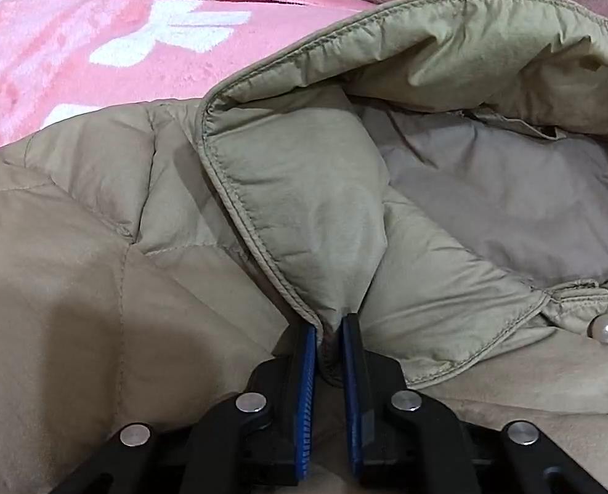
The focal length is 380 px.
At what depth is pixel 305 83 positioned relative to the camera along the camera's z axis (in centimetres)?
11.0

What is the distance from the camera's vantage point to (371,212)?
117 mm

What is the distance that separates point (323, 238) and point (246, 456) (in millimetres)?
66

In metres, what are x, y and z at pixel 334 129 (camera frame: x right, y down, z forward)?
(0.010, -0.039, 0.122)

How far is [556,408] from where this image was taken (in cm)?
8.5

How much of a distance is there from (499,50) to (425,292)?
8.5 centimetres

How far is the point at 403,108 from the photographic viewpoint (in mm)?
150

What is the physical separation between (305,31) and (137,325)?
211 mm

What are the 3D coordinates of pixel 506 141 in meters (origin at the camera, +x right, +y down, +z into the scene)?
(0.090, -0.047, 0.148)

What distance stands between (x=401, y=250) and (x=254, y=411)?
70 mm

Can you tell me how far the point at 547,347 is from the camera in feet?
0.332

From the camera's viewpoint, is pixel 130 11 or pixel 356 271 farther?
pixel 130 11

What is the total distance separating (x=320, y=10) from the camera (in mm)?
244

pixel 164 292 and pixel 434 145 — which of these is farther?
pixel 434 145

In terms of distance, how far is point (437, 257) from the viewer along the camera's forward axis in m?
0.116

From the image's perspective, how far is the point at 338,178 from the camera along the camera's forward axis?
0.116m

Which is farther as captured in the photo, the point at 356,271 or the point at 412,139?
the point at 412,139
